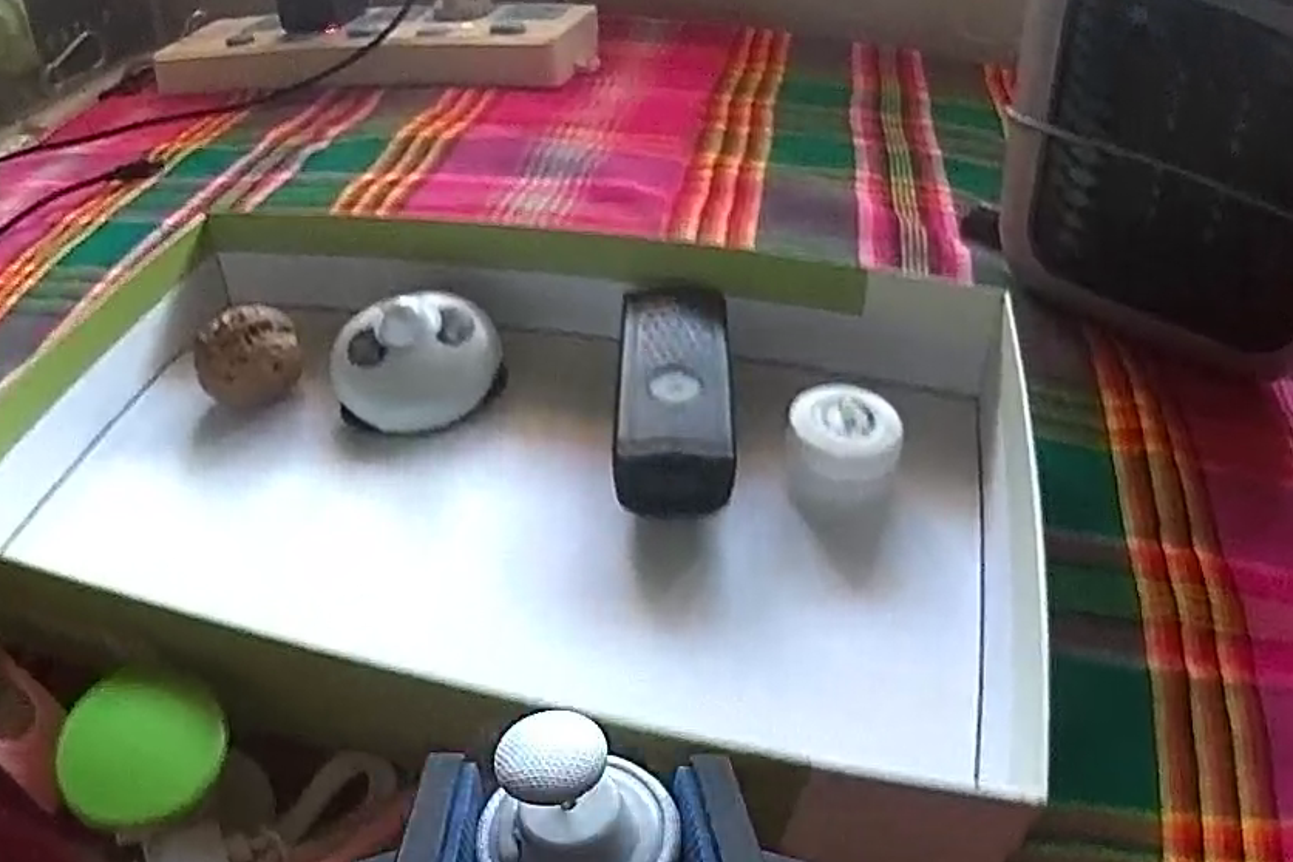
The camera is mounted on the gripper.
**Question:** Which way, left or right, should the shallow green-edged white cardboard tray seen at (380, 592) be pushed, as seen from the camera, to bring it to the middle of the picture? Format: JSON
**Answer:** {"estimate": "right"}

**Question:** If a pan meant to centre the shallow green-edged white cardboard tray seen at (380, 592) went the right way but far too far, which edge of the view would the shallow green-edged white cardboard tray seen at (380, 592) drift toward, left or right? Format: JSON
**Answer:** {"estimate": "right"}

